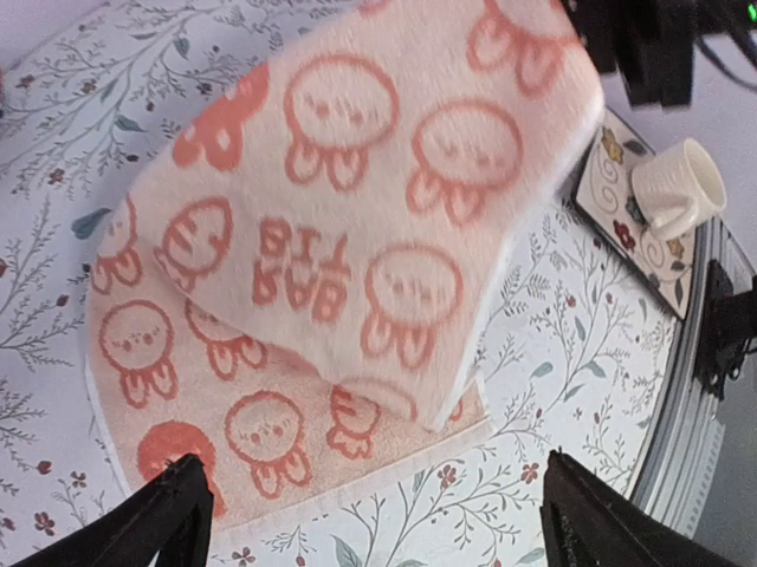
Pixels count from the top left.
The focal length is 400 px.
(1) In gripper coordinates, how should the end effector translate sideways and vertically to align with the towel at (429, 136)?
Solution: right: 2.1 cm / up: 7.2 cm
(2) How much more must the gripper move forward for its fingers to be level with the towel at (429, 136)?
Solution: 10.2 cm
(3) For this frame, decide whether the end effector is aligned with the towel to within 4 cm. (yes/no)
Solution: no
